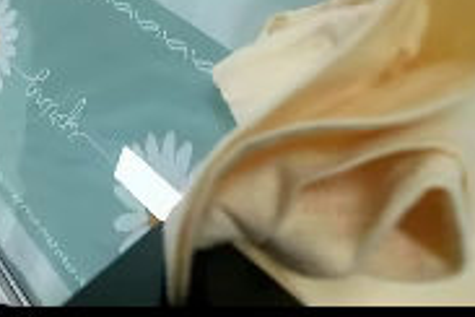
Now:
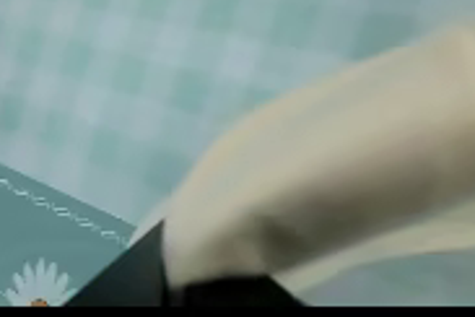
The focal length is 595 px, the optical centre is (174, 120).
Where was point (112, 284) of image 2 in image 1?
on the gripper
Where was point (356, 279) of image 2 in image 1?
out of view
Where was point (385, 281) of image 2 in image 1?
out of view
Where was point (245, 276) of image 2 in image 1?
on the gripper
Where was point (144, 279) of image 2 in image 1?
on the gripper
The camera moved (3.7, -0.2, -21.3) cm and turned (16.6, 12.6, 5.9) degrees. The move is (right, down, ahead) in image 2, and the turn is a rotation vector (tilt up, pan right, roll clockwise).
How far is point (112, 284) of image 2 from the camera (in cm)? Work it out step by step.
Match in image 1: it moves with the camera, so can't triangulate
Depth ~ 14.3 cm
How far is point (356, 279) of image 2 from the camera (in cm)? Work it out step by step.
Match in image 1: out of view, so can't triangulate
Depth ~ 44.3 cm
